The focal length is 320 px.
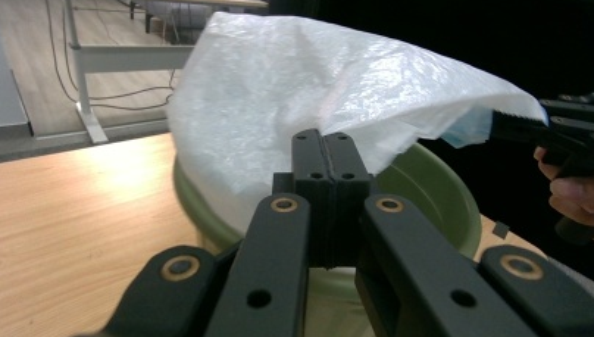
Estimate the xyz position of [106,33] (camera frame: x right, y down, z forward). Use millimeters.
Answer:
(-1899, -1351, 3166)

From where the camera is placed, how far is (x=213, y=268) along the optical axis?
0.199 feet

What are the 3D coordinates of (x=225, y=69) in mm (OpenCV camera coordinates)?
(-40, -56, 180)

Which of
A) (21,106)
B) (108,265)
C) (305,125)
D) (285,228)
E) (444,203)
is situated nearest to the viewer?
(285,228)

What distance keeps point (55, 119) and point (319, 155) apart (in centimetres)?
207.6

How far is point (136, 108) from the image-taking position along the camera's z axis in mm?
2008

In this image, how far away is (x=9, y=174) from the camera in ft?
1.464

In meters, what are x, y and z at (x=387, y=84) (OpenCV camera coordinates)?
(0.048, -0.044, 0.167)

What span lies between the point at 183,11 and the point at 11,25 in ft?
5.336

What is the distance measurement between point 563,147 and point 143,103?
7.364ft

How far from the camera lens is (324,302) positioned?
158 millimetres

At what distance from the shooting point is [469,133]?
223 millimetres

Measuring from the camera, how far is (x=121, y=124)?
71.64 inches

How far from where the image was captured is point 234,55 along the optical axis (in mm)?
183

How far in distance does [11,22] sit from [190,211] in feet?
12.769

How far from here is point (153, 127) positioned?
184.8cm

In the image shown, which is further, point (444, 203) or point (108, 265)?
point (108, 265)

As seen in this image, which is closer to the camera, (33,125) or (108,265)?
(108,265)

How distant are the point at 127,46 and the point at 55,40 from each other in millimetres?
1519

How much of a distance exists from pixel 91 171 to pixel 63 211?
0.090 m

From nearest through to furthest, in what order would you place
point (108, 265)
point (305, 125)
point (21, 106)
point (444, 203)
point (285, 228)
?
point (285, 228) → point (305, 125) → point (444, 203) → point (108, 265) → point (21, 106)

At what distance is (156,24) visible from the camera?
11.990 ft

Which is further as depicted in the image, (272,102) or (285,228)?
(272,102)
